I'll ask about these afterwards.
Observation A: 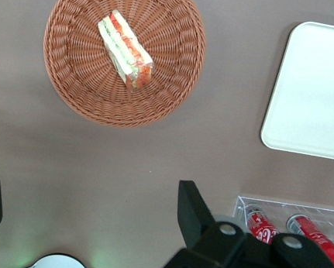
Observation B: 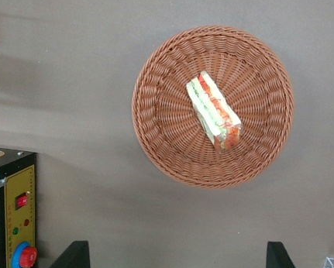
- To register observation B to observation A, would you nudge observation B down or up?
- up
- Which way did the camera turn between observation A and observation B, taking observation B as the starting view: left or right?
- right
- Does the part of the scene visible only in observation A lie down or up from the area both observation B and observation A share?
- down
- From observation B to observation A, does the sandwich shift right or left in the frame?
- left
